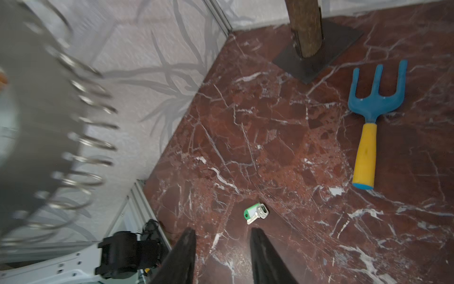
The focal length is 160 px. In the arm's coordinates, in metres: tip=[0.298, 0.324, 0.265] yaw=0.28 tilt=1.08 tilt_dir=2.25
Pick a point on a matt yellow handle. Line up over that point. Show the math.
Matt yellow handle: at (366, 156)
Where the gripper would land: (308, 235)
Gap right in the image ≈ 0.111 m
Gap up in the image ≈ 0.104 m
Image right, in the arm's axes = (cos(yaw), sin(yaw)) = (cos(0.28), sin(0.28)) = (0.961, 0.276)
Image up, in the arm's axes = (-sin(yaw), cos(yaw)) = (-0.276, 0.961)
Move = gap right × image right + gap up × image up = 0.111 × (0.961, 0.276) + 0.104 × (-0.276, 0.961) = (0.078, 0.131) m
Target = tip + move = (0.298, 0.324) + (0.078, 0.131) = (0.376, 0.455) m
Length of the move = √(0.078² + 0.131²) = 0.152 m
Lined up already (within 0.02 m)? 0.152 ≥ 0.02, so no
